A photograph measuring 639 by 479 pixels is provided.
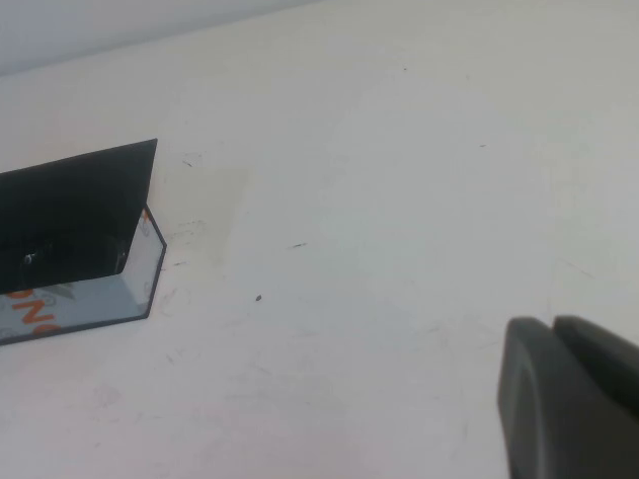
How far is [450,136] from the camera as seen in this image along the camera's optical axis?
0.43m

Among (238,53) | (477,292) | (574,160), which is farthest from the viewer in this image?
(238,53)

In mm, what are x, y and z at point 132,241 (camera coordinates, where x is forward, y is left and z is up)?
(349, 107, -1)

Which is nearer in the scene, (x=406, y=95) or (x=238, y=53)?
(x=406, y=95)

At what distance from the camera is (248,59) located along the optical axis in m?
0.60

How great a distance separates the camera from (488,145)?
0.41 meters

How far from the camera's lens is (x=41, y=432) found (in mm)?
300

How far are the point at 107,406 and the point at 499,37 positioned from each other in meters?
0.43

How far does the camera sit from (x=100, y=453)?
0.28 m

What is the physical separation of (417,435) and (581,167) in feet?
0.69

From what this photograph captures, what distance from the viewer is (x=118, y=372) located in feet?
1.05

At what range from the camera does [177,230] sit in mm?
410

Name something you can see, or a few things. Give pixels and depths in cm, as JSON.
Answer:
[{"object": "case", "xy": [78, 214], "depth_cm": 37.3}]

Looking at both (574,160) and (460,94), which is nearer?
(574,160)

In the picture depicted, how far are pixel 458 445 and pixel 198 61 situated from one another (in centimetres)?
48.3

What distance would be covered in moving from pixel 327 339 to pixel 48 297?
0.16 metres

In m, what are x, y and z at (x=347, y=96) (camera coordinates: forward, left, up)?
(0.502, -0.023, 0.117)

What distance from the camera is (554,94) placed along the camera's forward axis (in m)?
0.45
